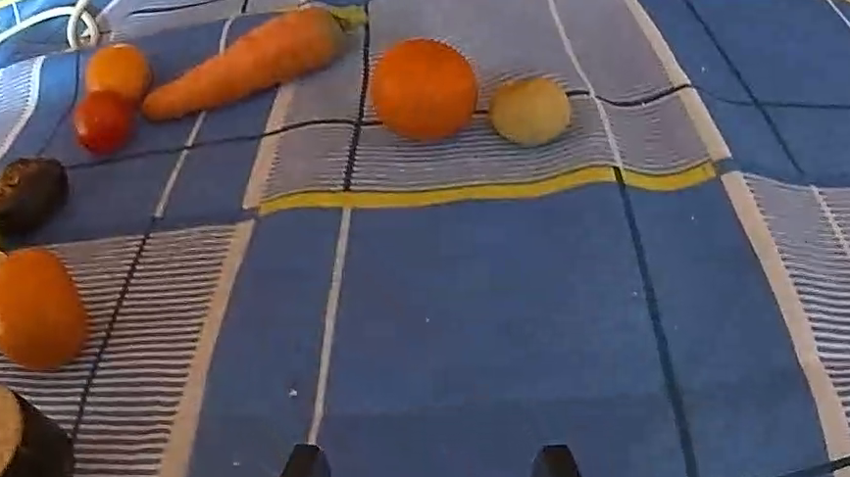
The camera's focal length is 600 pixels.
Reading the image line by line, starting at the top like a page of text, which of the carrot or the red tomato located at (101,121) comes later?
the red tomato
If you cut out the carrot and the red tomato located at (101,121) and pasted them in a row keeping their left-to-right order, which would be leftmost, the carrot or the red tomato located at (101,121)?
the red tomato
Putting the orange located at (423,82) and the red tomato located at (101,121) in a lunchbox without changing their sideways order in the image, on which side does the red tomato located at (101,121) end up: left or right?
left
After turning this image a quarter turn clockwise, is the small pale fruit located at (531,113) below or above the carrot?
below
